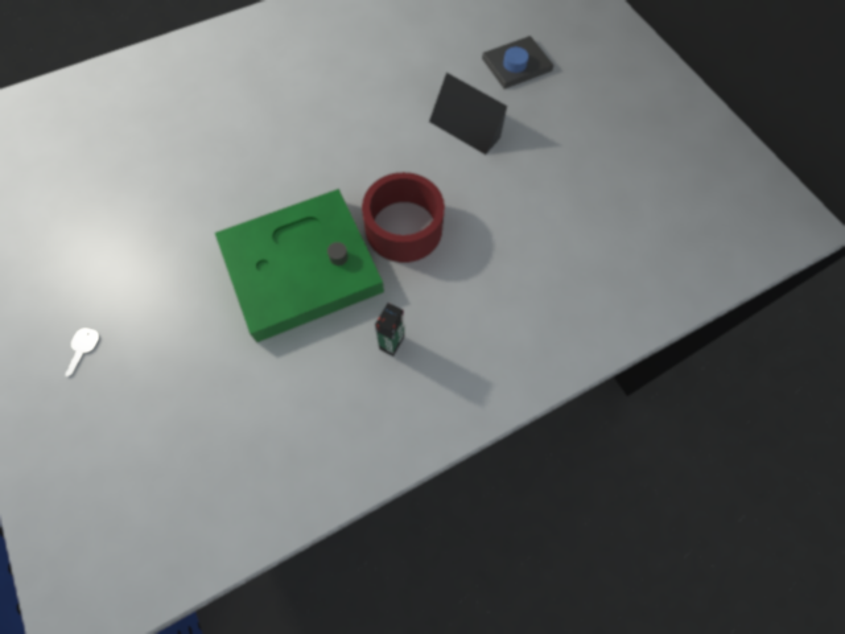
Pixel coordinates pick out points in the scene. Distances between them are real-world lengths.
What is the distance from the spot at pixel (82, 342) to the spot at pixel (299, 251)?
0.253 m

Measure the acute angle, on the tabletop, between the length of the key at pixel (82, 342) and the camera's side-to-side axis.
76 degrees

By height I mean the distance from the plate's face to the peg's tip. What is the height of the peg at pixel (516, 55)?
0.014 m

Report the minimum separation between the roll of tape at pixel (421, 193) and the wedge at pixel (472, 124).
0.105 m

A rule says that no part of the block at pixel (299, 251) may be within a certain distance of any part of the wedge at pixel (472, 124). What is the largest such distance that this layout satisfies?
0.168 m

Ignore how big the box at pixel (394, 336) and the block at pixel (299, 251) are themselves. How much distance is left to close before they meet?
0.046 m

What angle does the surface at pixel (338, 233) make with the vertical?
90 degrees

